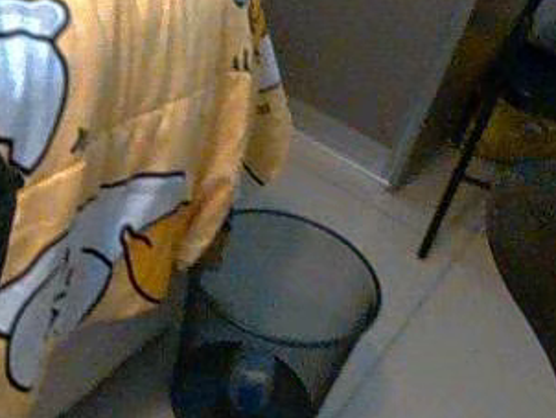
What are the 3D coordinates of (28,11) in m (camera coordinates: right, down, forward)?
(-0.191, -0.150, 0.547)

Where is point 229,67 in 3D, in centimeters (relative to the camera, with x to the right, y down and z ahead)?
(-4.9, -14.0, 73.3)

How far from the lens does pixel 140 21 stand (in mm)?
622

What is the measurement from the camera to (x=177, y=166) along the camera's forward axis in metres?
0.703

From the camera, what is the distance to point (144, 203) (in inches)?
26.83

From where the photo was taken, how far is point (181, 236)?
2.481ft

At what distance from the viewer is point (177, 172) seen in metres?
0.705

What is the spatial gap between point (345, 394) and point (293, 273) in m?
0.230

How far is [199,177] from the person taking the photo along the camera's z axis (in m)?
0.744

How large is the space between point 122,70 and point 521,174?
0.542m

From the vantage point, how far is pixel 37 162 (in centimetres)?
55.2

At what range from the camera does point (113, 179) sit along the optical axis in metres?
0.633

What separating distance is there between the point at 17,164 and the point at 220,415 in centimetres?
50.6

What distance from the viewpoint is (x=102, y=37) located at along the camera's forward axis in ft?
1.922

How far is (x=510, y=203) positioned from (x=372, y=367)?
3.559ft

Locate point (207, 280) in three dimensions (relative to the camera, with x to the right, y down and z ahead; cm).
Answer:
(-9.0, 8.8, 94.5)

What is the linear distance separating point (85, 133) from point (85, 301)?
0.516 ft
